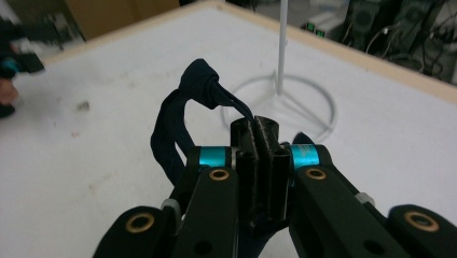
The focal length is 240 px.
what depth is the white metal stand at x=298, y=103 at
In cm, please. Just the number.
29
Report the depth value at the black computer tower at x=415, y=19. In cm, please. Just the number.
125
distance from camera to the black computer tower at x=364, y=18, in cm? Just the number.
126
